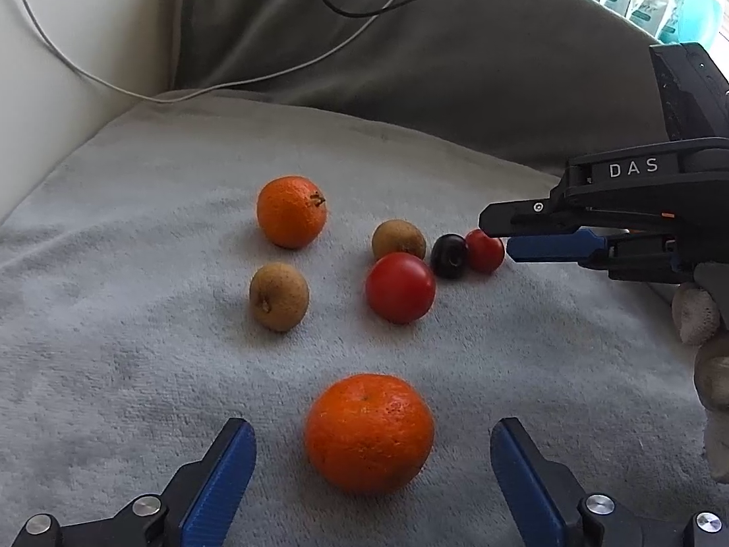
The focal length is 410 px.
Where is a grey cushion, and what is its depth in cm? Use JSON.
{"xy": [448, 45], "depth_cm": 30.7}
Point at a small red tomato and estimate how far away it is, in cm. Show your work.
Pixel: (486, 250)
Endpoints: (466, 244), (502, 263)
Apparent size = √((502 − 466)² + (263 − 244)²) = 41 px
Real size ≈ 2.3 cm
Distance = focal length × real size / apparent size = 410 × 2.3 / 41 = 23.0 cm
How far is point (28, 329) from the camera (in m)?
0.13
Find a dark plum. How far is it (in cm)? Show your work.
Pixel: (449, 256)
Endpoints: (449, 233), (449, 280)
Apparent size = 280 − 233 = 47 px
Real size ≈ 2.5 cm
Distance = focal length × real size / apparent size = 410 × 2.5 / 47 = 21.8 cm
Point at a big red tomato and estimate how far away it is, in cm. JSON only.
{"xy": [400, 287], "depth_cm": 17.5}
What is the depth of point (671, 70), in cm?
12.4
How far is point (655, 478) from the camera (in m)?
0.15
